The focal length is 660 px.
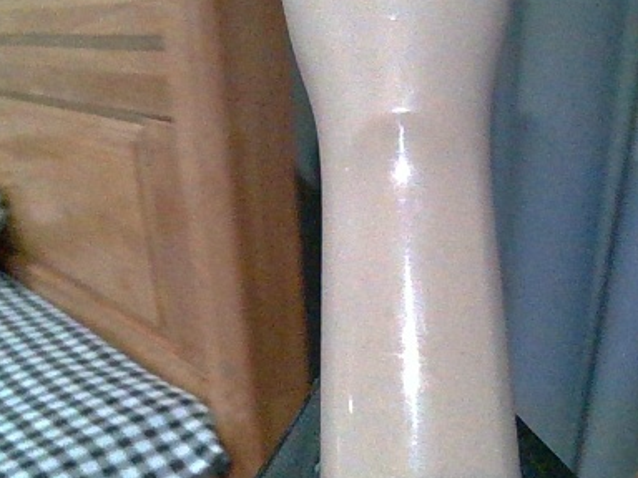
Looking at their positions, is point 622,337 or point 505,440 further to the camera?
point 622,337

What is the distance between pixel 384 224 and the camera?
0.082 meters

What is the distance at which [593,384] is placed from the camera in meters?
0.863

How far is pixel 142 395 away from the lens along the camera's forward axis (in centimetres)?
59.1

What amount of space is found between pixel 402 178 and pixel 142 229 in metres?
0.520

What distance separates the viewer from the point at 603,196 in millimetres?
753

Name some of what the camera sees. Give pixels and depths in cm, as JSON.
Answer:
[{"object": "pale handle", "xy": [409, 181], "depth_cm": 8.4}]

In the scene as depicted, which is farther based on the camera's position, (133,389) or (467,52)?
(133,389)

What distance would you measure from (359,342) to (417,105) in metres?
0.033

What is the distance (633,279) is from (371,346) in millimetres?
757

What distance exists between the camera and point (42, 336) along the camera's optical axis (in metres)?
0.718

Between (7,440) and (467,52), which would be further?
(7,440)

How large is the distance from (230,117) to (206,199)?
67mm

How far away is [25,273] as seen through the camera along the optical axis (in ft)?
2.634

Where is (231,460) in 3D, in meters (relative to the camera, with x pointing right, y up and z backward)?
(-0.071, -0.183, -0.543)

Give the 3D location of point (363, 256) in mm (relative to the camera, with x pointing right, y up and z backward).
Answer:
(6, -2, -82)

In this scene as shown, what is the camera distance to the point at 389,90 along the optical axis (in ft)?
0.293

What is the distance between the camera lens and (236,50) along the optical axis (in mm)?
443
